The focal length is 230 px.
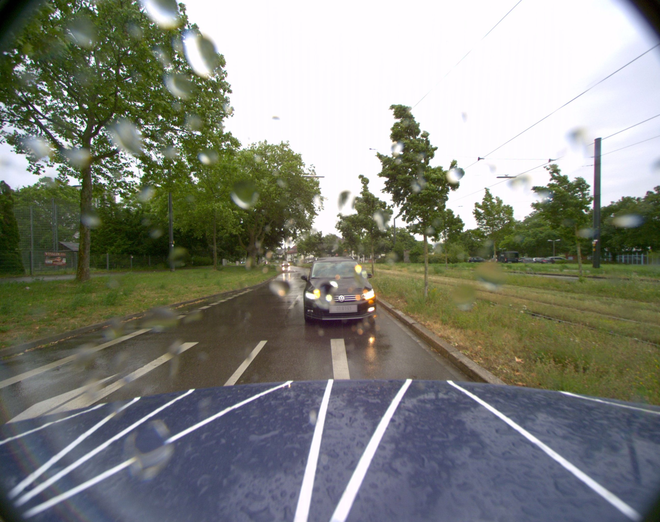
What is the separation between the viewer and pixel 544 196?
1233 centimetres

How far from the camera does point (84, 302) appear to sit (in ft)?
23.6

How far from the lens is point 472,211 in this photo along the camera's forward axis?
59.5 feet

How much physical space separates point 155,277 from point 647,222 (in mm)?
55831

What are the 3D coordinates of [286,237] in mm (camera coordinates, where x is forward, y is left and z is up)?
(39088, 7547, 4337)

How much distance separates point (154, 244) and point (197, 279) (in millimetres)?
13243

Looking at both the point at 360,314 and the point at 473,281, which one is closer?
the point at 360,314

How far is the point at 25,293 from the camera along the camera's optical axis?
8.15 m

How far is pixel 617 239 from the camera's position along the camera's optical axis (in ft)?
97.3

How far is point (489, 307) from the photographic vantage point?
7.06 metres

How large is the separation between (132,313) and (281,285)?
9.20m

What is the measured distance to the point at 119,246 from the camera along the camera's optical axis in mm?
20385

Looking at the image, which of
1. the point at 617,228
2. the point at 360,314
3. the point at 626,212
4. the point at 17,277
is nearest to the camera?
the point at 360,314

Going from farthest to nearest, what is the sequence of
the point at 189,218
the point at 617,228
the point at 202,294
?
the point at 617,228
the point at 189,218
the point at 202,294

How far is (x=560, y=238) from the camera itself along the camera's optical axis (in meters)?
12.1

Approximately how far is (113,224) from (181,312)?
19.3 meters

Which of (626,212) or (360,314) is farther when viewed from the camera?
(626,212)

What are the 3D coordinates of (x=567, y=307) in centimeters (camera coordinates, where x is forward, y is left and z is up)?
(717, -732, -135)

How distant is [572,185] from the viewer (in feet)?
38.8

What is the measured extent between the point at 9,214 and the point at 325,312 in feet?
69.7

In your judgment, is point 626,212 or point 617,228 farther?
point 617,228

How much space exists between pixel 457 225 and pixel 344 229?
37.2ft

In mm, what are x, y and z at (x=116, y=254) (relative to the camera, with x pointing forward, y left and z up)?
(20071, 18576, 759)
